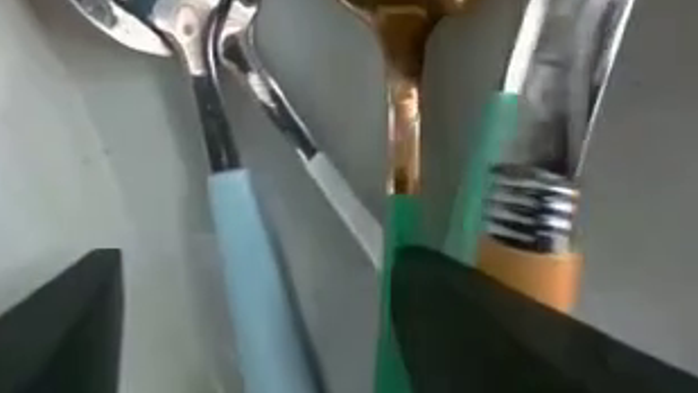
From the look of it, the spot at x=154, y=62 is thirteen centimetres from the camera.
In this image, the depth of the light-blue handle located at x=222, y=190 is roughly thirteen centimetres.
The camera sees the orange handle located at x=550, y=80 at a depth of eleven centimetres.
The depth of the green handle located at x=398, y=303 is eleven centimetres.
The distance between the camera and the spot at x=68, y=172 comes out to fourteen centimetres.
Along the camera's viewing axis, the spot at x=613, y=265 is fourteen centimetres out.
